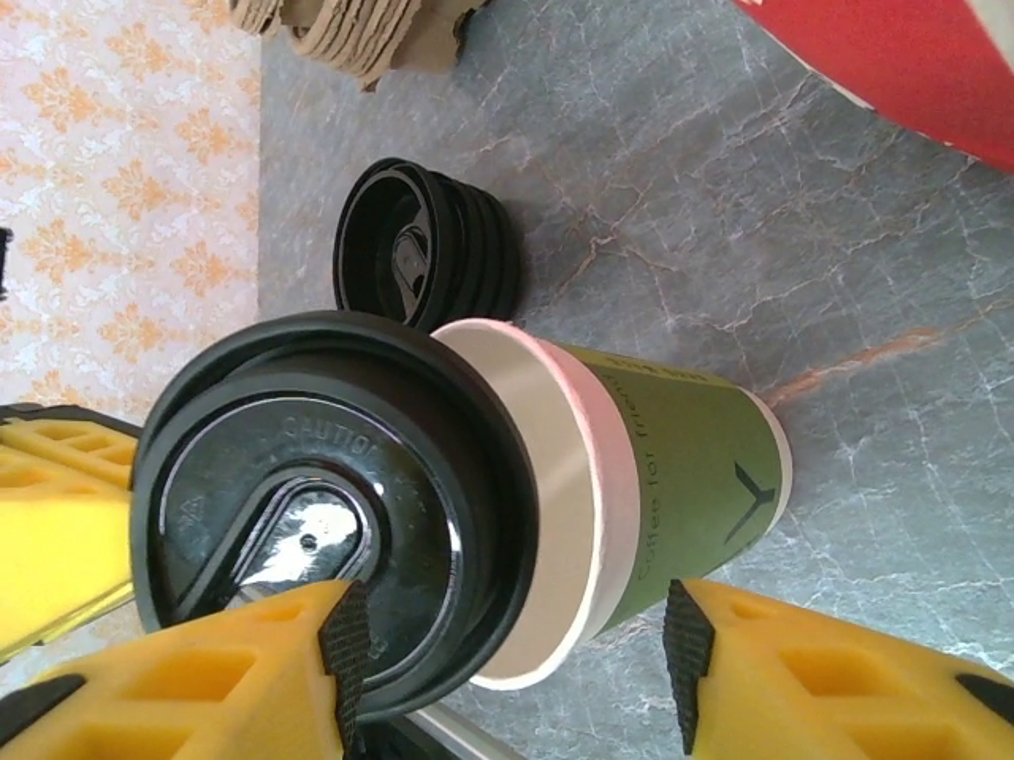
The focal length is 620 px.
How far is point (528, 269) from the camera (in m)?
0.300
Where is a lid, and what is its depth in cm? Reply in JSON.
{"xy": [325, 447], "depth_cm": 11.1}
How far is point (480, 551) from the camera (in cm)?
10.7
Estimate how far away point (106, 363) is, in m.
0.595
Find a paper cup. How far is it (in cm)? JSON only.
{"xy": [663, 463], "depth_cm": 13.8}
